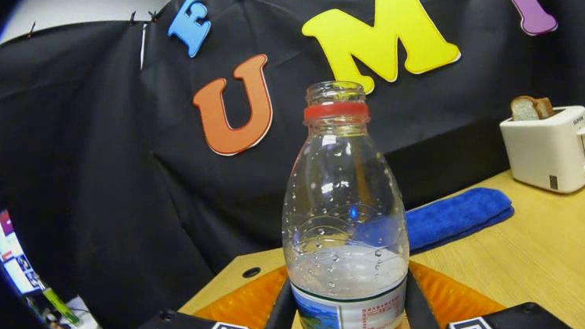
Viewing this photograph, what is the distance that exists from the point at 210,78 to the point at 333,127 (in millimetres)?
784

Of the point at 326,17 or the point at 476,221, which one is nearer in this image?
the point at 476,221

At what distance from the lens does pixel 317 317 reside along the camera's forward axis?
0.094 m

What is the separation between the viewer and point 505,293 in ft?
0.544

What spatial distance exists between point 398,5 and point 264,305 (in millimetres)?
687

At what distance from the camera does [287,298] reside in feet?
0.343

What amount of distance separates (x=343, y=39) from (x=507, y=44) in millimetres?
409

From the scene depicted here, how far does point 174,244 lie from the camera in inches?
29.49

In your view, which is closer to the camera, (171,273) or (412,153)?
(412,153)

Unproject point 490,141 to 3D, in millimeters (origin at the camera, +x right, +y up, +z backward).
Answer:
(440, 60, -424)

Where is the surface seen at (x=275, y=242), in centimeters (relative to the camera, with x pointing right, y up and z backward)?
(-5.9, -26.3, -71.3)

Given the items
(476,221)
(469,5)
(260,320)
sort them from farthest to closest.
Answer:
(469,5) → (476,221) → (260,320)

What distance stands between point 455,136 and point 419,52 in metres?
0.240

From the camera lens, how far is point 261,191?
0.684 metres

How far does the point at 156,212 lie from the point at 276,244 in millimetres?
439

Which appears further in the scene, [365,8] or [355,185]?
[365,8]

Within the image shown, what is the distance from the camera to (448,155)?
0.476 m

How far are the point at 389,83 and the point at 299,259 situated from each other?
20.80 inches

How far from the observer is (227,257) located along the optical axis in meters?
0.807

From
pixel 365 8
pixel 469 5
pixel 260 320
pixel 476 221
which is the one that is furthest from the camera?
pixel 365 8

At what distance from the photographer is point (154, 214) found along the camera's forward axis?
0.748m

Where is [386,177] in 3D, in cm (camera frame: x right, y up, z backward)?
(4.0, -0.6, -9.9)

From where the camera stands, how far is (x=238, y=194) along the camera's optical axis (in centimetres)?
71.6
